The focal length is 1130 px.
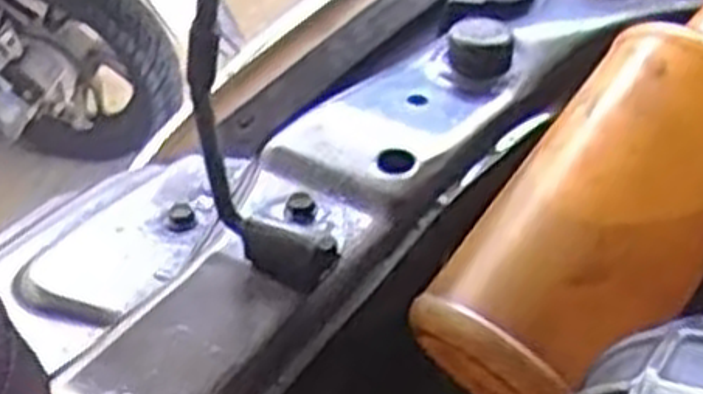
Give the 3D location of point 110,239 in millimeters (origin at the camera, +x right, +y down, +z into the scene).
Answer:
(-99, 17, 475)

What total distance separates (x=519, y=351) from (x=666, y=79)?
0.12 m

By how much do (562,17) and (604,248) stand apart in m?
0.17

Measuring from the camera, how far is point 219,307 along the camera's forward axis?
1.388 ft

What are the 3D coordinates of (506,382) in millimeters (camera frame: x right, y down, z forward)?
(56, 67, 411)

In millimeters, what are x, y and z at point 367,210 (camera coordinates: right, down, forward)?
(6, 5, 446)

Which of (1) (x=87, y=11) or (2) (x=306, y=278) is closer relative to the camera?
(2) (x=306, y=278)

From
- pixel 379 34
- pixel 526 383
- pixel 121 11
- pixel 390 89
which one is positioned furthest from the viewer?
pixel 121 11

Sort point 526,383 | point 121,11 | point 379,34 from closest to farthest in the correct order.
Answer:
point 526,383 < point 379,34 < point 121,11

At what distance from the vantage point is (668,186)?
0.43 m

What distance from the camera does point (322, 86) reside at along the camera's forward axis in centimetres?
55.4

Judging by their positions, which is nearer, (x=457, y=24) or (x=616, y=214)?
(x=616, y=214)

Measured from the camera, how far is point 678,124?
433mm

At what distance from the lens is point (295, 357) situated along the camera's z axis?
0.41 m

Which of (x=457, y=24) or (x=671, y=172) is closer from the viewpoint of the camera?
(x=671, y=172)

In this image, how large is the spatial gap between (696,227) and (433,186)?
0.11m

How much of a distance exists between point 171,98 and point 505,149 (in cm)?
153.5

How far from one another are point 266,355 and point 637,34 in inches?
8.11

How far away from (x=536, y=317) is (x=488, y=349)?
0.03m

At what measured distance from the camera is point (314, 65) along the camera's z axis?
56.8 cm

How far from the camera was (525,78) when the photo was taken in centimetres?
51.0

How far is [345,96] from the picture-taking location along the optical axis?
1.748 ft

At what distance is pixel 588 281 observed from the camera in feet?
1.38
